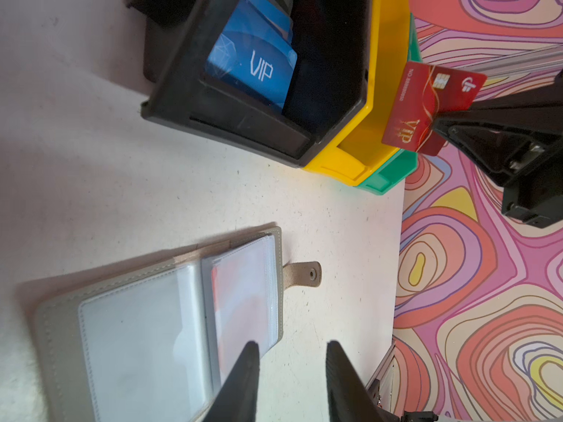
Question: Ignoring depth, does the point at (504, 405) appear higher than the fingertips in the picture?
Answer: No.

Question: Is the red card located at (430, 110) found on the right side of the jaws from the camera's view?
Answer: Yes.

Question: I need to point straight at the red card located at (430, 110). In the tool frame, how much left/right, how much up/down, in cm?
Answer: right by 11.5 / up by 7.0

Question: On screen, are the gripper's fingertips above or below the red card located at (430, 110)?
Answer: Below.

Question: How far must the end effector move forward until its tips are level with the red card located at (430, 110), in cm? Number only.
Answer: 15.3

